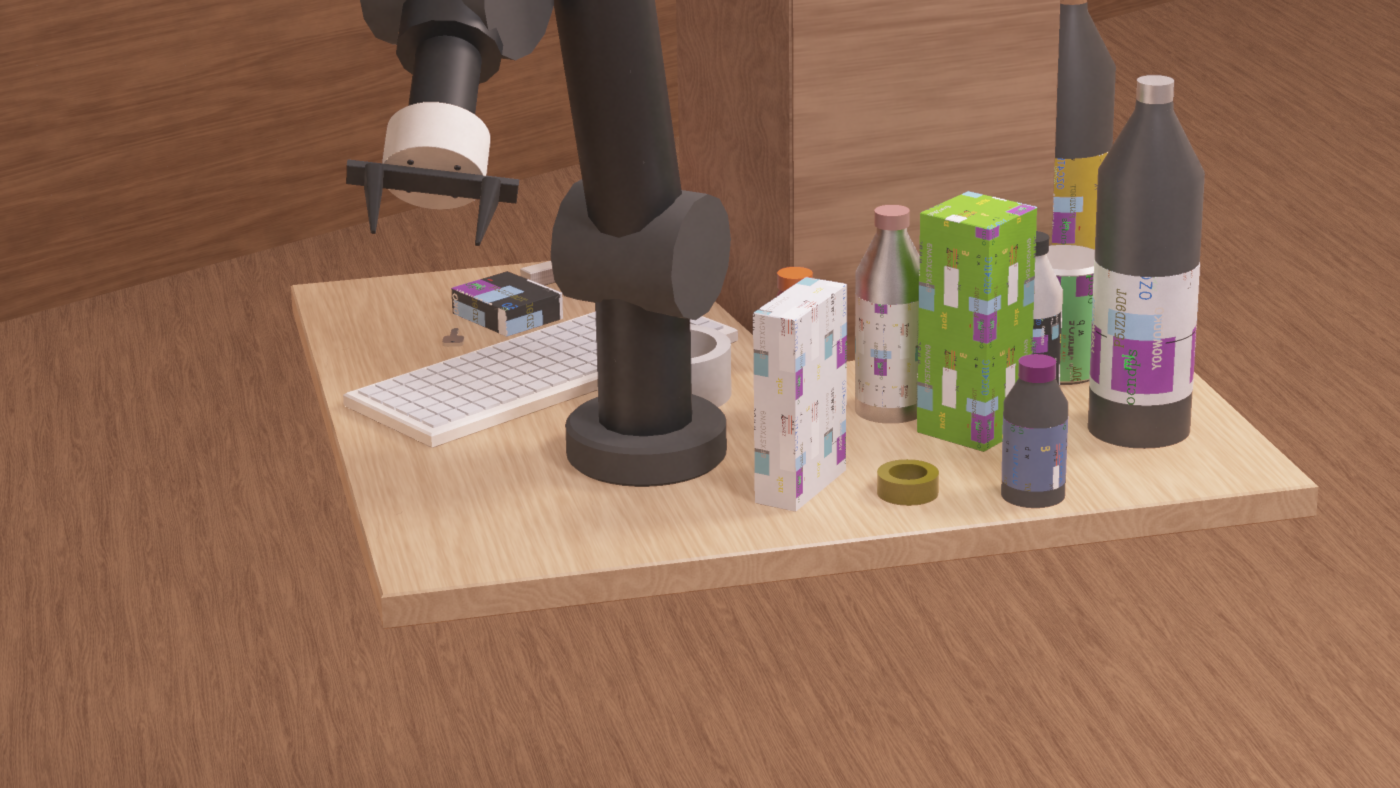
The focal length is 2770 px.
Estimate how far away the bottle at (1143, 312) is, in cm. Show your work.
Physical size ~ 31.9 cm
Endpoints: (1136, 448), (1156, 75)
Size in the image = sqrt((1156 - 1136)**2 + (448 - 75)**2) = 374 px
Depth = focal length * physical size / size in the image = 2770 * 31.9 / 374 = 236.3 cm
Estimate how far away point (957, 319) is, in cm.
232.3
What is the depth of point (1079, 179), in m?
2.60
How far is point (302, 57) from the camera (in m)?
4.98
